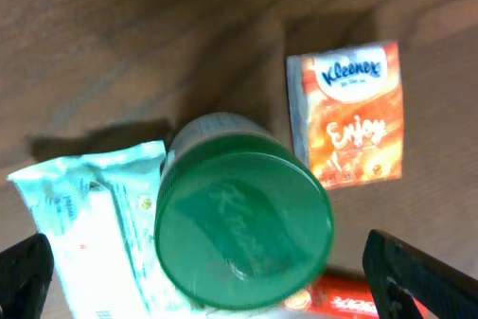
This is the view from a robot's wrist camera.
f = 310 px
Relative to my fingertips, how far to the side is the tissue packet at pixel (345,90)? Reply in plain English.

About 70 mm right.

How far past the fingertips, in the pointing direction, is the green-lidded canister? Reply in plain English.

Roughly 17 mm.

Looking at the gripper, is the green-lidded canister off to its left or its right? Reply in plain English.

Looks like right.

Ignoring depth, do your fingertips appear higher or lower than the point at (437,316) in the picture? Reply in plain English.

In the picture, the fingertips appear higher than the point at (437,316).

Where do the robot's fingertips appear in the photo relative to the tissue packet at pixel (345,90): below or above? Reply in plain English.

In the photo, the robot's fingertips are below the tissue packet at pixel (345,90).

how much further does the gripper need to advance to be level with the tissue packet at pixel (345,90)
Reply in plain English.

Roughly 79 mm.

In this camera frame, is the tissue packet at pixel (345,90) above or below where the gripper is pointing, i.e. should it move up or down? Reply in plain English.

Shift up, then it points at the tissue packet at pixel (345,90).

